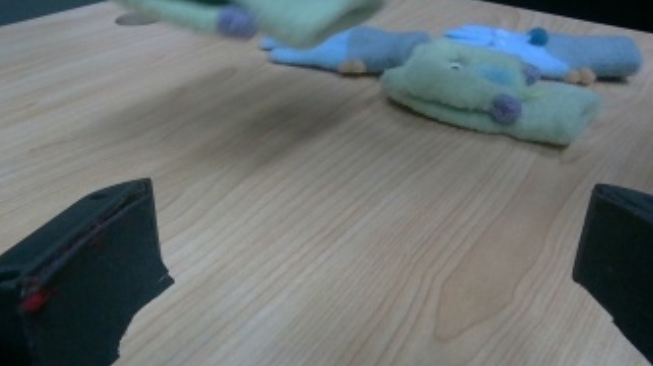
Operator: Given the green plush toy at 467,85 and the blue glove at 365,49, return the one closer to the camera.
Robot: The closer one is the green plush toy.
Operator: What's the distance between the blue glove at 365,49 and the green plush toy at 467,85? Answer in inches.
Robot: I'd say 3.7in.
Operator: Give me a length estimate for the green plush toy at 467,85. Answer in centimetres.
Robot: About 11.4cm, I think.
